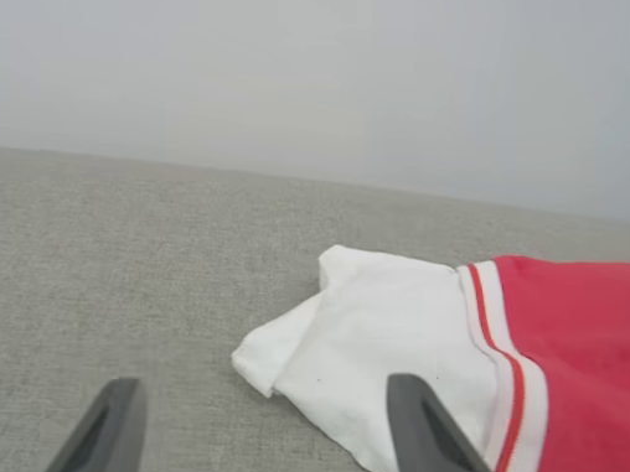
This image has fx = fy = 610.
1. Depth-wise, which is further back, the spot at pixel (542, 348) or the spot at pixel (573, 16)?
spot at pixel (573, 16)
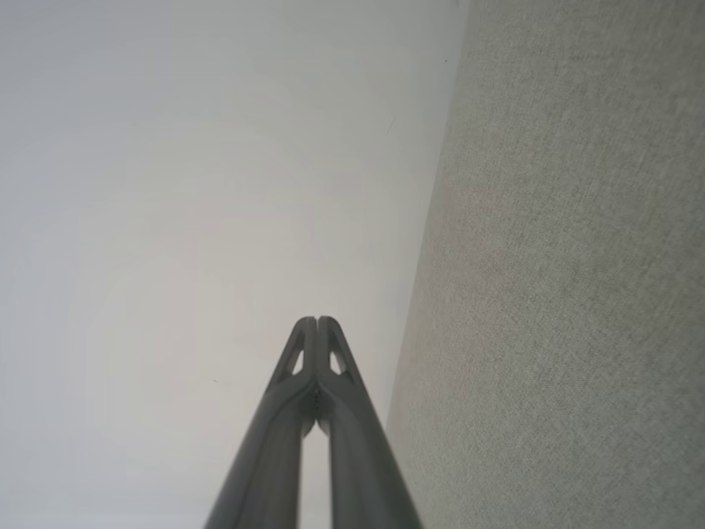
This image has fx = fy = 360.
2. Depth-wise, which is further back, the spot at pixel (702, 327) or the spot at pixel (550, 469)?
spot at pixel (550, 469)
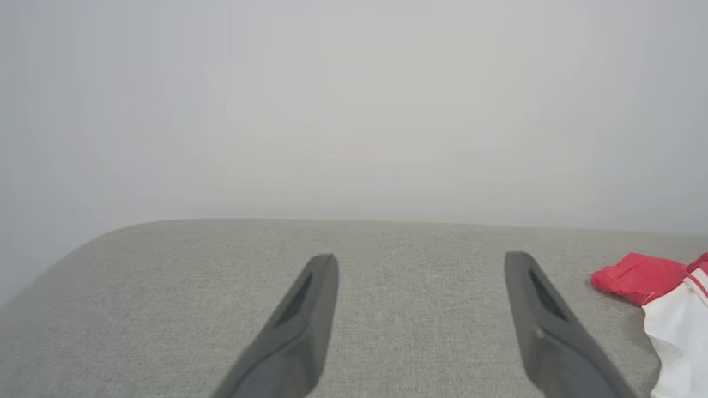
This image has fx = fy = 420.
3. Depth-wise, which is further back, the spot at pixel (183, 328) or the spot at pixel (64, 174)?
spot at pixel (64, 174)
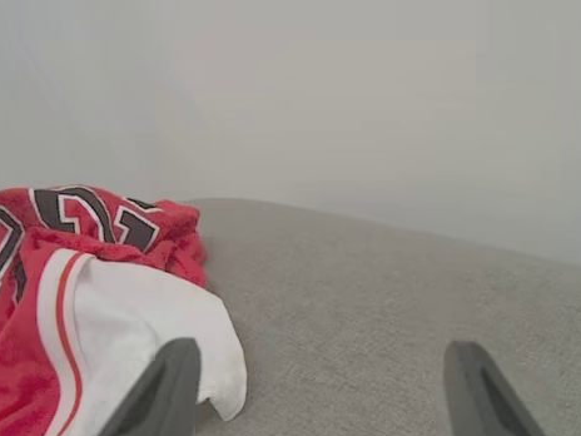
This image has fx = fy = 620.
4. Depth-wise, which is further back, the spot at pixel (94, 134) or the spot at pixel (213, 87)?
spot at pixel (94, 134)
